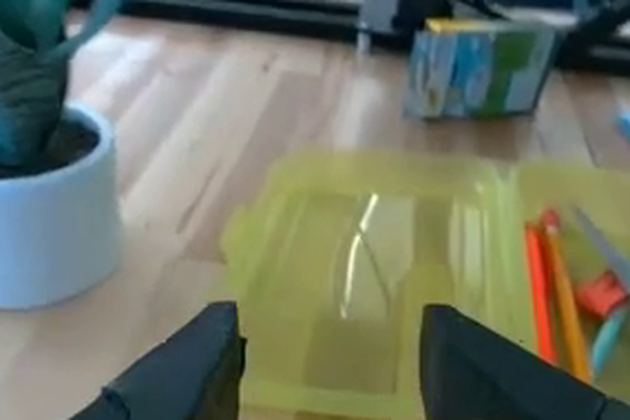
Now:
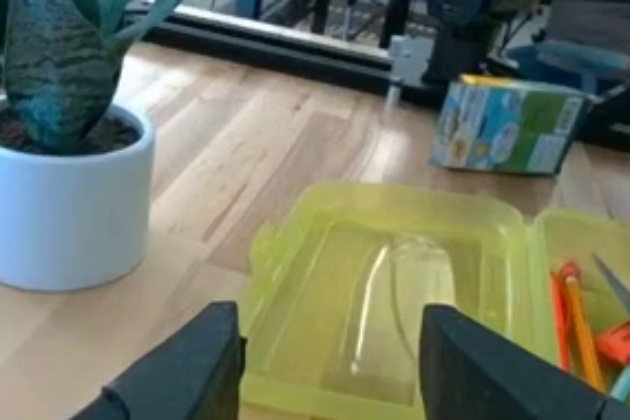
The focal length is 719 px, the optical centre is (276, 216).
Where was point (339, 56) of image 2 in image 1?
[305, 6]
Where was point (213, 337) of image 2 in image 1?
on the gripper
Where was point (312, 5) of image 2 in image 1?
out of view
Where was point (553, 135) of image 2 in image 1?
[527, 72]
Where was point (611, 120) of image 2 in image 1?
[590, 43]
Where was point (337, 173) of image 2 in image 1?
[310, 136]
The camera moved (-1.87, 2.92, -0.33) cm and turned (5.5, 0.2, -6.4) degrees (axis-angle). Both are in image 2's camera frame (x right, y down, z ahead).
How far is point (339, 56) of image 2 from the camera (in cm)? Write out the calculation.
Match in image 1: (305, 6)
Lens distortion: small
Corrected for the turn = (305, 6) rotated by (-5.5, -0.2, 6.4) degrees = (321, 83)
Shift in y = 83 - 56 = 27 px
Pixels from centre = 83 - 216 = -133 px
Depth = (focal length * move down - pixels from centre * move ahead) / shift = (719 * 2.92 - (-133) * (-0.33)) / 27 = (2099.48 - 43.89) / 27 = 2055.59 / 27 = 76.1 cm
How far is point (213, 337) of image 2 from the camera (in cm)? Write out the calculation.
Match in image 1: it moves with the camera, so can't triangulate
Estimated depth ~ 9.2 cm
